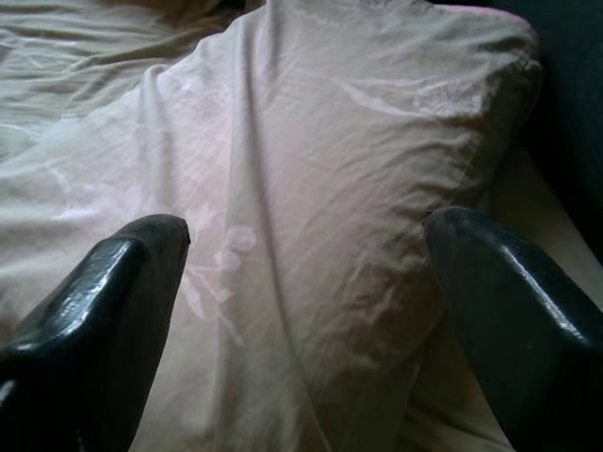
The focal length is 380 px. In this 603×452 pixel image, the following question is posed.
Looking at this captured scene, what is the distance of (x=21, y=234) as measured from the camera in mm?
266

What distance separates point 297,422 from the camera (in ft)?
0.615

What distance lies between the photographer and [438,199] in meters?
0.285

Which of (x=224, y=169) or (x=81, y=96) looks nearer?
(x=224, y=169)

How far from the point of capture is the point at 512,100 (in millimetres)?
385

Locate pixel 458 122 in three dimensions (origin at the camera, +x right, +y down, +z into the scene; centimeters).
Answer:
(14.1, -8.9, 32.7)

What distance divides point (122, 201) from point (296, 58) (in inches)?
9.67

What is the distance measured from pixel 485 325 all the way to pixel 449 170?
9.82 inches

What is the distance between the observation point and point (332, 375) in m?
0.205

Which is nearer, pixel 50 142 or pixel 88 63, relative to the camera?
pixel 50 142

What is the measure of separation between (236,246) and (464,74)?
29.0 cm

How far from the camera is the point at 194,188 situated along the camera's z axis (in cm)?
28.4

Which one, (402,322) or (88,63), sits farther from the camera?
(88,63)

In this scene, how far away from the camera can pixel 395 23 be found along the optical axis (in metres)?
0.442

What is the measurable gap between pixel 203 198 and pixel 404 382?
19.5 centimetres

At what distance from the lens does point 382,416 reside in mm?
240

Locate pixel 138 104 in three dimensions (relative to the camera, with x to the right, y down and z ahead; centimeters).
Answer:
(-15.9, -11.9, 37.2)
